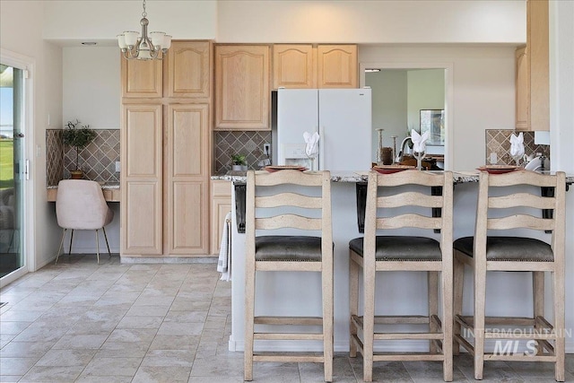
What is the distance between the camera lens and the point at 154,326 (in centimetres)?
393

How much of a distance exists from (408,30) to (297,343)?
3833 mm

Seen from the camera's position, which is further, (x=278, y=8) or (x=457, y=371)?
(x=278, y=8)

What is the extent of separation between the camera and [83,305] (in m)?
4.45

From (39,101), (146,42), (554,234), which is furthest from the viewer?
(39,101)

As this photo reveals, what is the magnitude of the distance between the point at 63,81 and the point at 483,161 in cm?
457

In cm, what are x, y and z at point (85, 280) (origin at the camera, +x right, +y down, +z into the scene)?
(-177, 78, 531)

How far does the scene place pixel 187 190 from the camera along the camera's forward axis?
6.08m

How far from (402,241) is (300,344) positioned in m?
0.92

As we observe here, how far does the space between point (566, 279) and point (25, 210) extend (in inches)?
179

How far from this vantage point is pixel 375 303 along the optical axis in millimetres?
3451

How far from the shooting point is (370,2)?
611 cm

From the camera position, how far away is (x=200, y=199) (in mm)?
6086

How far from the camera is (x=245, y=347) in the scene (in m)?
3.02

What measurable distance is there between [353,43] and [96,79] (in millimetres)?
2762

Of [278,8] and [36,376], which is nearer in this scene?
[36,376]

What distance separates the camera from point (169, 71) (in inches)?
239

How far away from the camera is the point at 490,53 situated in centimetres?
639

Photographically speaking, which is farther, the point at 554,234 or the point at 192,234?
the point at 192,234

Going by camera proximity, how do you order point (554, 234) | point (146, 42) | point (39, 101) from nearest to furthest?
point (554, 234) → point (146, 42) → point (39, 101)

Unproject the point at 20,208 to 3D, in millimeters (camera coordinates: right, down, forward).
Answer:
(-2427, 155, 5488)

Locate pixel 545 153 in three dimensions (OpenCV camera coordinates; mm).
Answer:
(2765, -403, 6449)

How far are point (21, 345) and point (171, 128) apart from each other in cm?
299
